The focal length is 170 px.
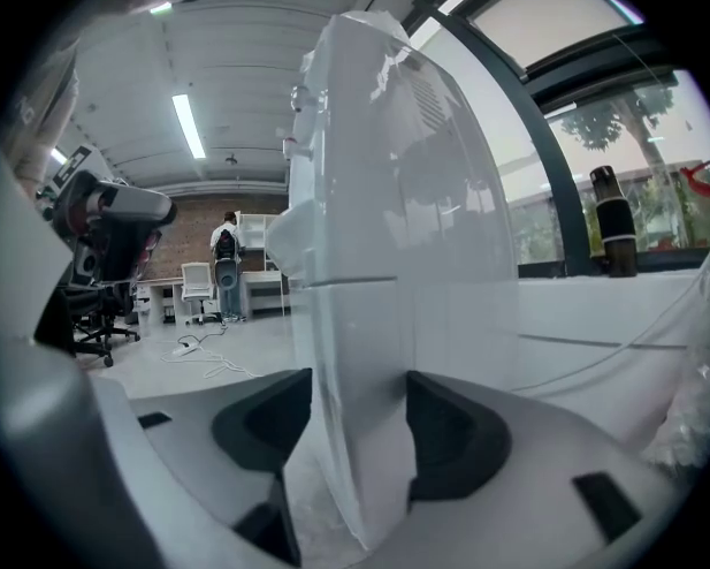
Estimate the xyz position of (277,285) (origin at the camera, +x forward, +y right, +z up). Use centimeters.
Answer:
(314.1, -146.3, -1.0)

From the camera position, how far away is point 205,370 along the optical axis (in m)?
0.73

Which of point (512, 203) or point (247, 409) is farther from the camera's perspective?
point (512, 203)

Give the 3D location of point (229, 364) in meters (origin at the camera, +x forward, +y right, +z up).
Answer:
(0.828, -0.727, -0.461)

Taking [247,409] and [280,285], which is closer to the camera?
[247,409]

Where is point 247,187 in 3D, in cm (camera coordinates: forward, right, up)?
(286.5, -211.9, 192.1)

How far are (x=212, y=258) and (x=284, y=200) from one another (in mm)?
1886

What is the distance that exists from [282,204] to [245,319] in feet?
8.02

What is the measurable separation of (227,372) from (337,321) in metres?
1.03

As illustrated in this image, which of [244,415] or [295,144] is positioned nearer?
[244,415]

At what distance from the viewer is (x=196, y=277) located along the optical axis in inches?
79.48

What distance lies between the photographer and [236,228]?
221.0 centimetres

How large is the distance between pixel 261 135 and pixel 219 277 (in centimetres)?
229.4

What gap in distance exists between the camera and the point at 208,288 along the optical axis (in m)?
2.11

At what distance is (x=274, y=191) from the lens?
3.21 meters

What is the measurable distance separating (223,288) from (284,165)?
8.439 feet

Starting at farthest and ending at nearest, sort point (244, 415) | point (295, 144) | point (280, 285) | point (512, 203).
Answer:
point (280, 285), point (512, 203), point (295, 144), point (244, 415)

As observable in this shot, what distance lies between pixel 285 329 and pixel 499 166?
2.01 meters

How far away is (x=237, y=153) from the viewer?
229.4 cm

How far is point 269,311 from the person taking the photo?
123.79 inches

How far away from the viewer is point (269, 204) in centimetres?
324.9

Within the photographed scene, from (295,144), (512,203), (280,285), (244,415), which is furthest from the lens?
(280,285)

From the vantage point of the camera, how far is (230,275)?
2116mm
